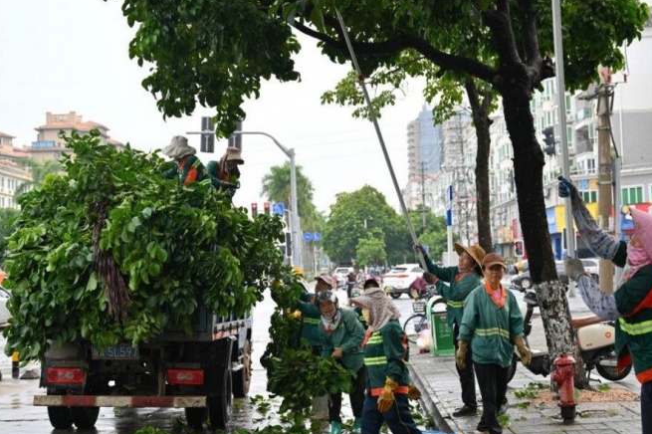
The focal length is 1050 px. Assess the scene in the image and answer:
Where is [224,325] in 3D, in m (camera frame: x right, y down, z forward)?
(-1.05, 1.12, 10.88)

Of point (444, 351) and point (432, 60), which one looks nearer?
point (432, 60)

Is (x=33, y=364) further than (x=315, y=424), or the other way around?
(x=33, y=364)

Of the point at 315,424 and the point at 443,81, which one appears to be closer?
the point at 315,424

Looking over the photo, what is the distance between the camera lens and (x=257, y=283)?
37.9 ft

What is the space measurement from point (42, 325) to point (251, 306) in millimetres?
2059

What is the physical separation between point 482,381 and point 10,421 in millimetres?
6144

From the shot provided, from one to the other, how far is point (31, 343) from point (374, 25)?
581cm

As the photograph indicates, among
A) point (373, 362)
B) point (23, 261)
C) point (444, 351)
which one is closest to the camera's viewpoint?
point (373, 362)

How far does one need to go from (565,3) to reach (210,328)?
238 inches

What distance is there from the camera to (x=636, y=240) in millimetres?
5681

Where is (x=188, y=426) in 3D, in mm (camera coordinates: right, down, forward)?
(-1494, 2279, 11429)

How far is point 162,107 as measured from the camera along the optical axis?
529 inches

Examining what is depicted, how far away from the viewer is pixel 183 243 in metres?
10.2

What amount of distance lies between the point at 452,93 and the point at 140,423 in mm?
11794

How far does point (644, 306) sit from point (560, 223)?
7318 centimetres

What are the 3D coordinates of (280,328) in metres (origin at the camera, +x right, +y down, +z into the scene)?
(-0.53, 1.31, 12.28)

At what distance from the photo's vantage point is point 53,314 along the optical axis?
10.1 m

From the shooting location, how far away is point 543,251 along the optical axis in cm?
1169

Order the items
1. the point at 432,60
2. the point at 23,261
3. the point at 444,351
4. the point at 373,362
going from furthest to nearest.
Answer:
the point at 444,351
the point at 432,60
the point at 23,261
the point at 373,362

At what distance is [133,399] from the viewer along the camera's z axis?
10488mm

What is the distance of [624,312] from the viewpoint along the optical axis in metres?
5.65

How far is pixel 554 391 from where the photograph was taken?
11.8m
